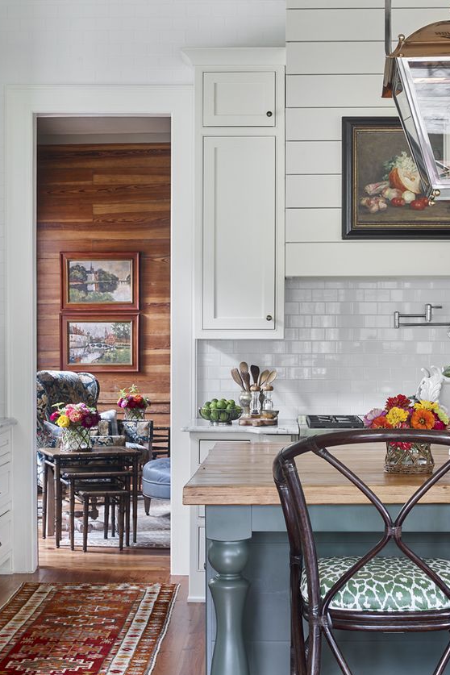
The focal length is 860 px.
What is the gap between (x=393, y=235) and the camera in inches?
175

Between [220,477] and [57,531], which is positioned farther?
[57,531]

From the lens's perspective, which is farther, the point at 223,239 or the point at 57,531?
the point at 57,531

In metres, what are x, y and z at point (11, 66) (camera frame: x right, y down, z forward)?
(-1.23, -1.56, 4.91)

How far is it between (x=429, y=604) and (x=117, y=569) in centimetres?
346

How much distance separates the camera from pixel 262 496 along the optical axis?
6.68 ft

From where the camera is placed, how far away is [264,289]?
15.0 feet

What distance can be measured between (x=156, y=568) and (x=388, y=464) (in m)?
3.15

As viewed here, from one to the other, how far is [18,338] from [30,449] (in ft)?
2.11

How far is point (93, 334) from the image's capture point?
791 centimetres

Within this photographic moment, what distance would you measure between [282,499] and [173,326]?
3.09 meters

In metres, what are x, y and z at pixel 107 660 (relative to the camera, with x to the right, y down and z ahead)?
(-0.47, 1.30, 3.49)

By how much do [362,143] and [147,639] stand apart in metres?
2.65

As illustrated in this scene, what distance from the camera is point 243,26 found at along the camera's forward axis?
15.9 feet

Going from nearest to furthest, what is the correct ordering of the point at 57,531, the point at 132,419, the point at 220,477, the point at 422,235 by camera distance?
1. the point at 220,477
2. the point at 422,235
3. the point at 57,531
4. the point at 132,419

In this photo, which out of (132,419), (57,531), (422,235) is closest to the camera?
(422,235)

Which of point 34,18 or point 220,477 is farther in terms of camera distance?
point 34,18

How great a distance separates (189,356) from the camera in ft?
16.0

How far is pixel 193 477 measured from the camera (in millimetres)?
2182

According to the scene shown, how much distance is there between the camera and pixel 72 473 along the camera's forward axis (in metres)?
5.38

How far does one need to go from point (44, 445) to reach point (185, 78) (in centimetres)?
301

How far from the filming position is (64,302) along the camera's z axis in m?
7.91

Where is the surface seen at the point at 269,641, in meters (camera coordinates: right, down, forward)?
(0.12, 0.81, 2.30)
